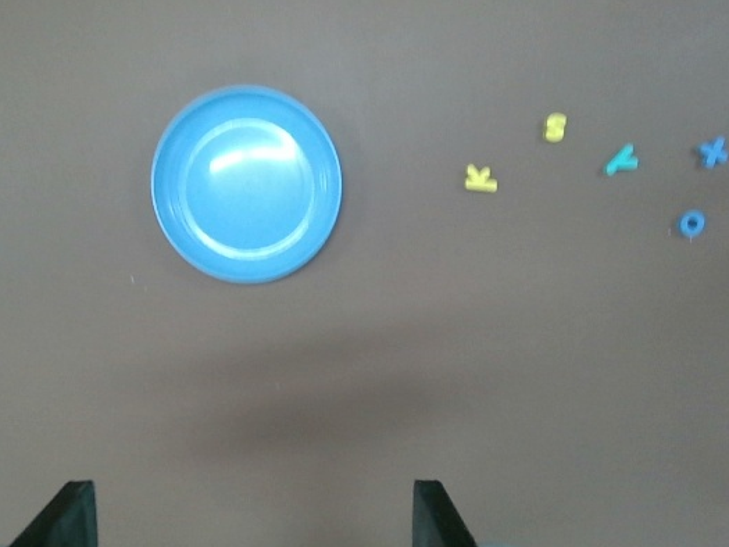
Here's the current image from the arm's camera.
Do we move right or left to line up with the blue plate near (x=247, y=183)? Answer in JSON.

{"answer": "left"}

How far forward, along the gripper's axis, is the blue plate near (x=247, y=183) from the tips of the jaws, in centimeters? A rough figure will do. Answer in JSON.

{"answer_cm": 42}

